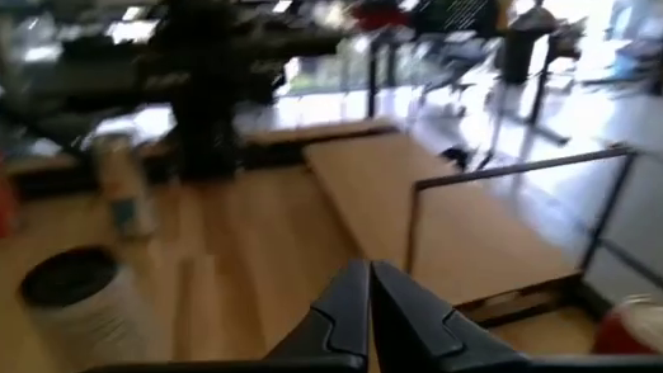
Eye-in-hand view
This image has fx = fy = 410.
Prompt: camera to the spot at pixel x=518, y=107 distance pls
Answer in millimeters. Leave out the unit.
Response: 3560

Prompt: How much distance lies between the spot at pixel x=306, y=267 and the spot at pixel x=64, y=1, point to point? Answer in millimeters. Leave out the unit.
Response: 3394

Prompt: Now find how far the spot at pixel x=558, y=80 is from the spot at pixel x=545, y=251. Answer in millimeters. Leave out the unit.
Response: 4338

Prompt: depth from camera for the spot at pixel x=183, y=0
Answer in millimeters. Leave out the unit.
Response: 516

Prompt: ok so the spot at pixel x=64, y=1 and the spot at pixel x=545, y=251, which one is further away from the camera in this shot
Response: spot at pixel x=64, y=1

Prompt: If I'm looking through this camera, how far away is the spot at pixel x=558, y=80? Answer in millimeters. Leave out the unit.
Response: 4095

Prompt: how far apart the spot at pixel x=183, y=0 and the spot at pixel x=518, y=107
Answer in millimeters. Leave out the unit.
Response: 3568

